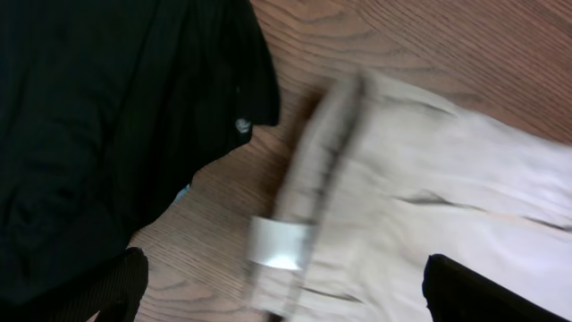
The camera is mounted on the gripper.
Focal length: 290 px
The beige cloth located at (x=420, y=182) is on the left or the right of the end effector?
right
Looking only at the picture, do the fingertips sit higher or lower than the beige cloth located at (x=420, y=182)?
lower
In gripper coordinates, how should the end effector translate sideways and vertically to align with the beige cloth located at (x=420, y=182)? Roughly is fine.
0.13m right; 0.06m down
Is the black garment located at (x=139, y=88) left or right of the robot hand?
left
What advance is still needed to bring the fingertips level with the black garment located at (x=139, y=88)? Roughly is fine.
0.16m
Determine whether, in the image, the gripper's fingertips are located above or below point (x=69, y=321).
above
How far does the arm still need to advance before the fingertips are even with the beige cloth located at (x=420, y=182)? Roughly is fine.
0.17m
